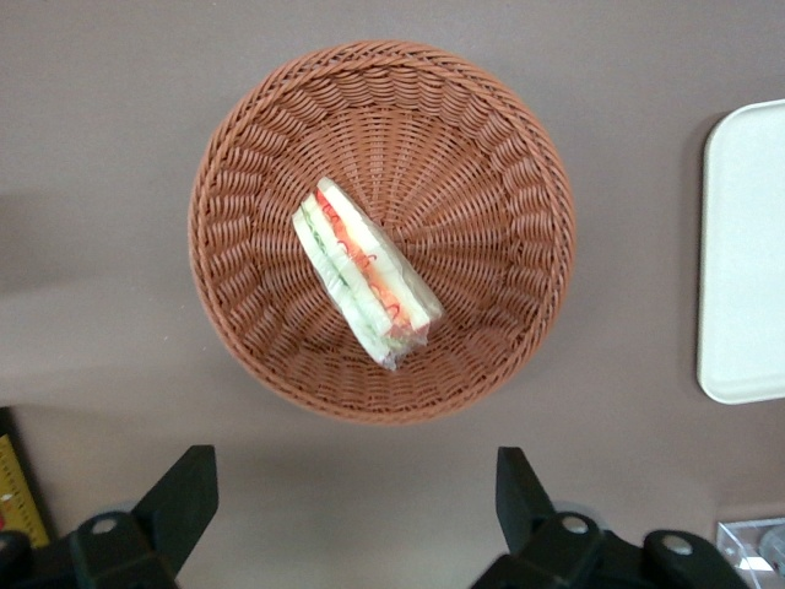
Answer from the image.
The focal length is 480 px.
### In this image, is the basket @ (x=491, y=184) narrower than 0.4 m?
yes

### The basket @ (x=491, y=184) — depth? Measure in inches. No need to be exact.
~15 in

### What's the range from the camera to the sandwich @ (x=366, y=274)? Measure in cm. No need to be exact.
~33 cm

